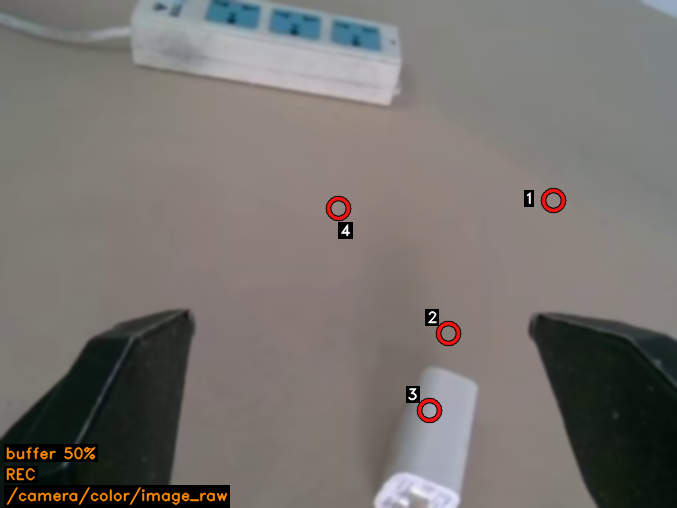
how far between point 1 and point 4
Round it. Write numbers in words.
six inches
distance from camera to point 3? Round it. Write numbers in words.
nine inches
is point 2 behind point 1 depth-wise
nope
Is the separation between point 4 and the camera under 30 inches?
yep
